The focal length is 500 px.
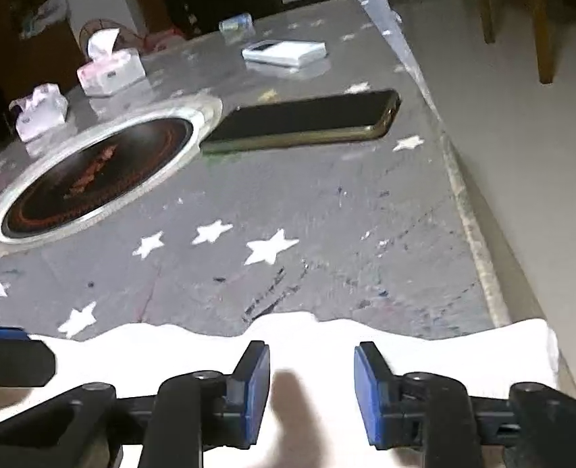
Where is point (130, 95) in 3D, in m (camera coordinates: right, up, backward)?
(-0.254, 0.221, -0.759)

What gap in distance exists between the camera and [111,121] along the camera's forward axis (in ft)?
2.154

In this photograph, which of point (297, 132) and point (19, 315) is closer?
point (19, 315)

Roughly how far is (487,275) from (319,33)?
1.908 ft

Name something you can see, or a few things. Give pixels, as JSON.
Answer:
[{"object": "garment", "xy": [324, 439]}]

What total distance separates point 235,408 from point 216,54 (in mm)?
788

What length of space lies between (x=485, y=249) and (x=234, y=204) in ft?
0.572

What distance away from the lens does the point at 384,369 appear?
107 millimetres

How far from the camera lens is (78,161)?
0.571 meters

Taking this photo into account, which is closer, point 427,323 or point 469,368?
point 469,368

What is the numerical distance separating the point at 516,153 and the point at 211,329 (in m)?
1.529

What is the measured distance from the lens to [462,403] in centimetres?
8.2

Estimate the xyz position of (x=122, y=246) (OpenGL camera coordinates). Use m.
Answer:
(-0.117, -0.009, -0.343)

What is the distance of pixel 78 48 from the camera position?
12.763 ft

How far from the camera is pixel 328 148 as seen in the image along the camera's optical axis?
0.367 meters

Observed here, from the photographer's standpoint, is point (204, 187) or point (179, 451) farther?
point (204, 187)

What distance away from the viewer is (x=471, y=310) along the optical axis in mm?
201

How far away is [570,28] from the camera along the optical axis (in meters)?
2.364
